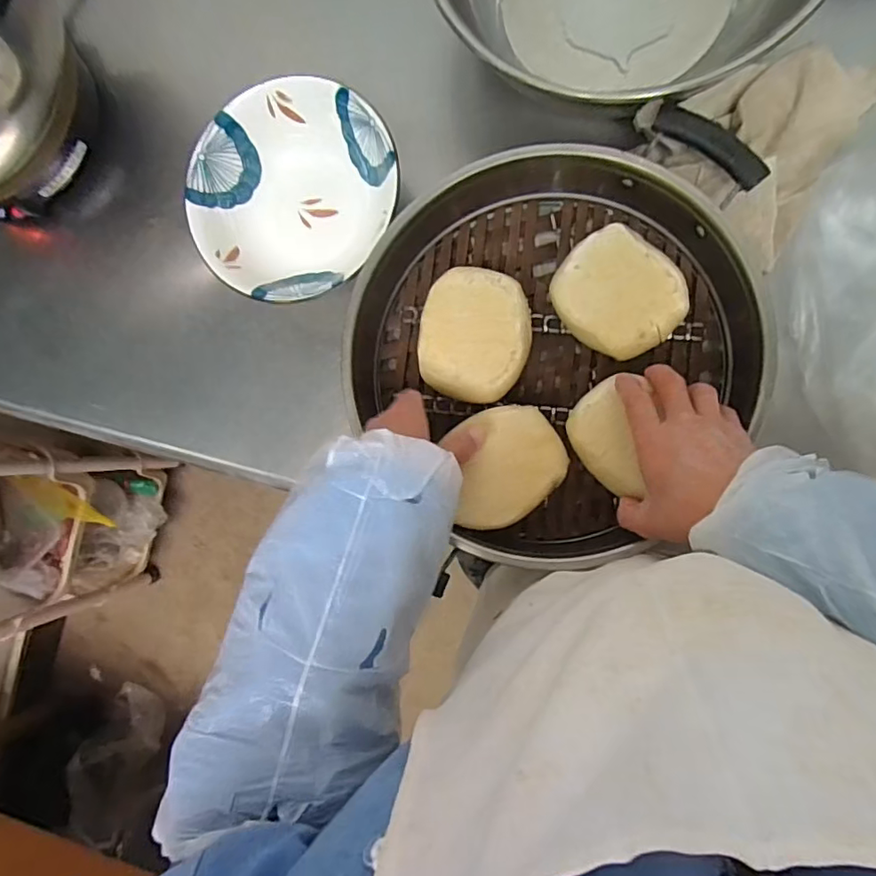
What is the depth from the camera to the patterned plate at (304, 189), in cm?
53.4
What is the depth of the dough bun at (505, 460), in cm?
45.3
